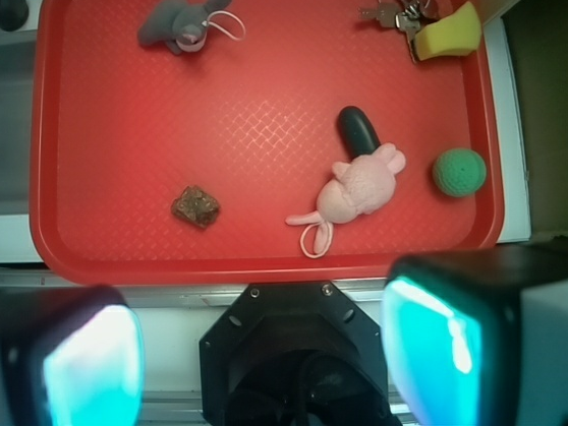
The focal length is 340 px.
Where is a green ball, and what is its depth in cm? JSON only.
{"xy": [460, 171], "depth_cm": 27.7}
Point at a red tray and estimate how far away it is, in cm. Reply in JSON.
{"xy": [260, 89], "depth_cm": 30.1}
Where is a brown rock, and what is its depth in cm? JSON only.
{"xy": [194, 206], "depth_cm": 28.4}
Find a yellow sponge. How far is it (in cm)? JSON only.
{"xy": [450, 33], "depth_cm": 27.1}
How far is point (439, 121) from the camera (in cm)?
29.8
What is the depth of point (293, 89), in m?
0.301
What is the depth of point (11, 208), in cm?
30.3
